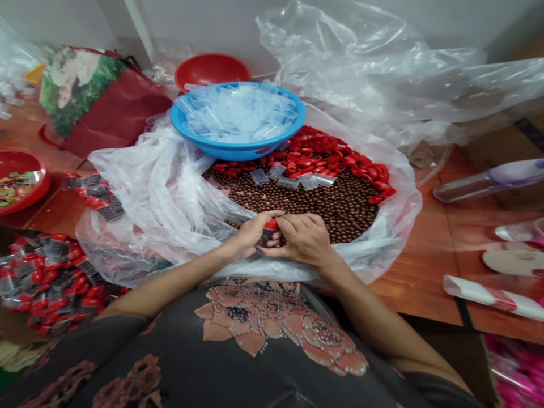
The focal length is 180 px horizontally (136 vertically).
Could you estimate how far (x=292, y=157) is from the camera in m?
0.494

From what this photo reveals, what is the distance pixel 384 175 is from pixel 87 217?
2.480 ft

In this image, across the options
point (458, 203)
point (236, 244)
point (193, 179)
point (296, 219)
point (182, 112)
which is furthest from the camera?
point (458, 203)

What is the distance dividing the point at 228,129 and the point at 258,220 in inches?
13.32

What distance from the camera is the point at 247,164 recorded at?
0.480 metres

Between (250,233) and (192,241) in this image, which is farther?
(192,241)

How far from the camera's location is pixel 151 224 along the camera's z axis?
0.336m

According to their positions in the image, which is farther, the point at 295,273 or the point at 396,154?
the point at 396,154

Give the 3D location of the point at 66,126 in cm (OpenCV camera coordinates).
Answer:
(-50.6, -25.8, 34.3)

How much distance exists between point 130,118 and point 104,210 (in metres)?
0.310

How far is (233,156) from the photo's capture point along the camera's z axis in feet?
1.455

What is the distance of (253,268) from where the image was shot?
1.054ft

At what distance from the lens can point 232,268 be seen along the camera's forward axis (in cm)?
31.8

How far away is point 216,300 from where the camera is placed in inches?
7.96

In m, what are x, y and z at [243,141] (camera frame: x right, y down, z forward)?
(-0.072, -0.203, 0.432)

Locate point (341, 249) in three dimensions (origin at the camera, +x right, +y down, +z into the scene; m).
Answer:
(0.133, 0.121, 0.395)

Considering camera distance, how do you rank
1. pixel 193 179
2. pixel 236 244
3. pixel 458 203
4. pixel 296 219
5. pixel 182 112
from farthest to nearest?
1. pixel 458 203
2. pixel 182 112
3. pixel 193 179
4. pixel 296 219
5. pixel 236 244

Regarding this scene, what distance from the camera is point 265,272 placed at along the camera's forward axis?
320 mm

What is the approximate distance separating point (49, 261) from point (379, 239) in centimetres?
76.2

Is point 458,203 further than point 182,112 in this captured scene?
Yes

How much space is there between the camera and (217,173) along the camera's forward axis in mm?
474

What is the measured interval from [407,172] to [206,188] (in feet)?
1.321

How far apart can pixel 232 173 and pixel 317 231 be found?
0.291 m
